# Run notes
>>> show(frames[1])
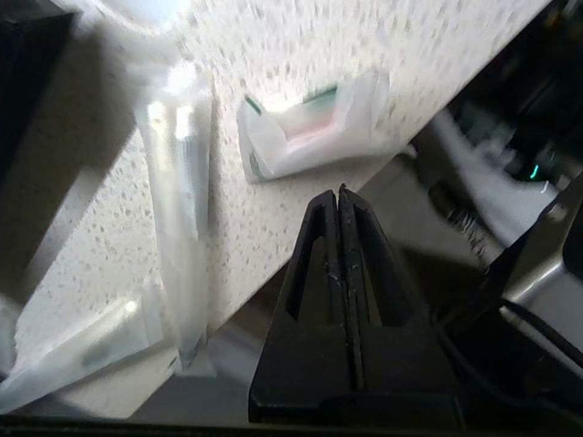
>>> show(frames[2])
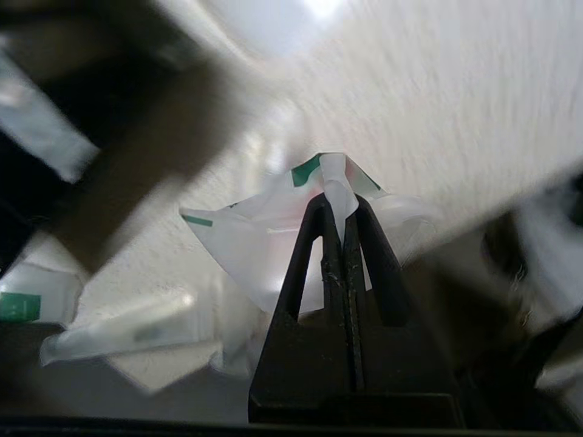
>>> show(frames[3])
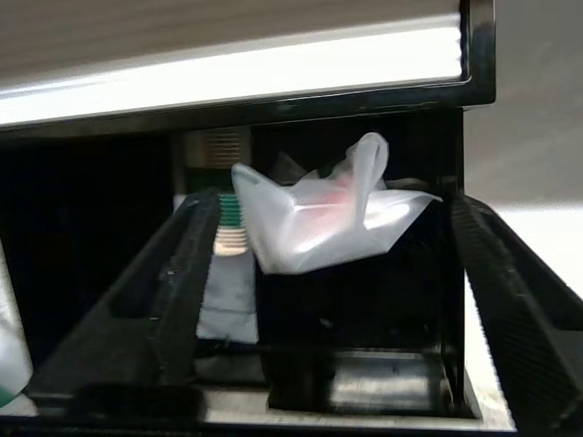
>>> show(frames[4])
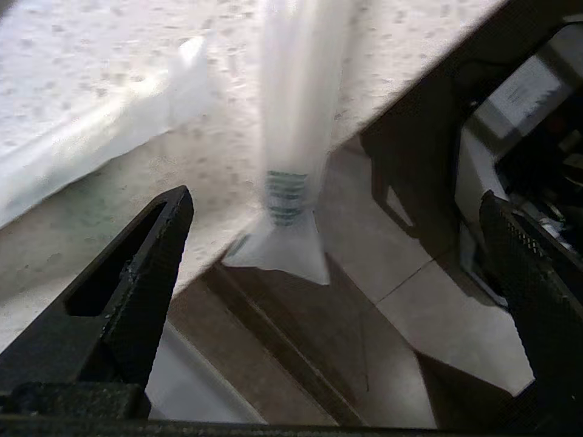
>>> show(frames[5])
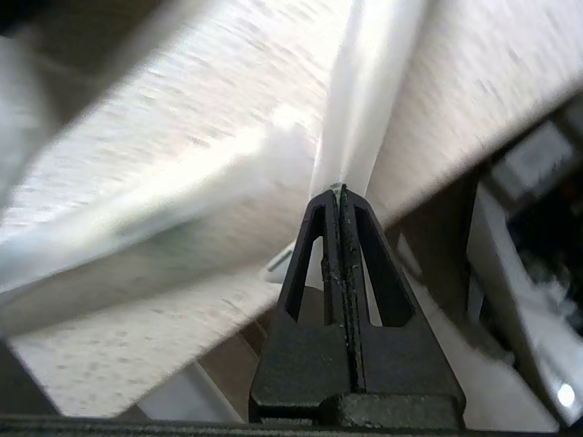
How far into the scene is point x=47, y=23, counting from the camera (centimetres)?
approximately 18.6 centimeters
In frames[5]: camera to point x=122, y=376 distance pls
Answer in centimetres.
approximately 19.6 centimeters
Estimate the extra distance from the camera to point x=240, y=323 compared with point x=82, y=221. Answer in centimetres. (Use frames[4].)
approximately 30.8 centimeters
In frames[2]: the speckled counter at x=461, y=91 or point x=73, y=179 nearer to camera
the speckled counter at x=461, y=91
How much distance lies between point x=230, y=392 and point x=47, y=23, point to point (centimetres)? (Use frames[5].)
approximately 42.0 centimeters
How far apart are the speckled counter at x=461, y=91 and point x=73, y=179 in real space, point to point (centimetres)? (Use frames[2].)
approximately 23.1 centimeters
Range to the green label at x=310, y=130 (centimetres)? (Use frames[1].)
approximately 18.6 centimeters
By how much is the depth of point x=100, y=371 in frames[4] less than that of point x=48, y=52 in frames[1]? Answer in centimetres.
11.8 centimeters
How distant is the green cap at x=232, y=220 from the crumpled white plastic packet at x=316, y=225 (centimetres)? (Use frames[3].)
approximately 5.7 centimeters
